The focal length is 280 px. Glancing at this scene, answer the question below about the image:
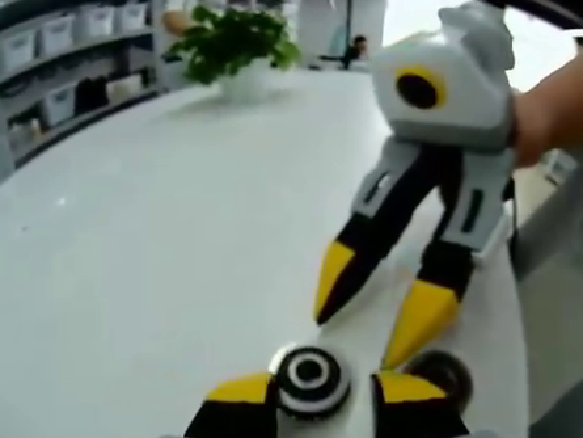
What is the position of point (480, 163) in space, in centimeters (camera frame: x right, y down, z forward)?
(10.0, -3.3, 12.4)

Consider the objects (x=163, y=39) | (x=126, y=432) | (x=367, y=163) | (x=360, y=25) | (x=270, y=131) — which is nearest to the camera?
(x=126, y=432)

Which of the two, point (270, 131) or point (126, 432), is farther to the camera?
point (270, 131)

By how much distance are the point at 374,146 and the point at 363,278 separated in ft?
1.039

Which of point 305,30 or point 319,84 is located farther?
point 305,30

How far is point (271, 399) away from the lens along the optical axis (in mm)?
89

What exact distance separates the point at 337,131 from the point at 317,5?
4999mm

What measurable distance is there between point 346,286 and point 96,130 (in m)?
0.950

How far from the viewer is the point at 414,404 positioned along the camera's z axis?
6.9 centimetres

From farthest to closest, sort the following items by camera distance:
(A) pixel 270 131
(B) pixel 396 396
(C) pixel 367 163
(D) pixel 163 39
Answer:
(D) pixel 163 39 → (A) pixel 270 131 → (C) pixel 367 163 → (B) pixel 396 396

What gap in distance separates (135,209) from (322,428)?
0.291m

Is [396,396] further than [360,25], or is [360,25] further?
[360,25]

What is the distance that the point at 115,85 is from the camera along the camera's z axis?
5.695 ft

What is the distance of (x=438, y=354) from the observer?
121 millimetres

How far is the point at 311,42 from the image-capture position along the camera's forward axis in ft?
14.025

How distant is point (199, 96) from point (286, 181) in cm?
80.2

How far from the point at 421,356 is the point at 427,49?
0.156 m

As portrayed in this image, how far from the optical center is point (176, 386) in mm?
131

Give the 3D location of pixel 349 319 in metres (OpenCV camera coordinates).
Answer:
(0.037, 0.064, 0.168)

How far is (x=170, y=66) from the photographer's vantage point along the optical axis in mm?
1188

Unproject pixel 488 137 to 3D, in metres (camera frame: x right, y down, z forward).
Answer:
(0.099, -0.045, 0.113)

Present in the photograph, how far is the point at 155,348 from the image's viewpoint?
0.151 metres

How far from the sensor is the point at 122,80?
1784 millimetres
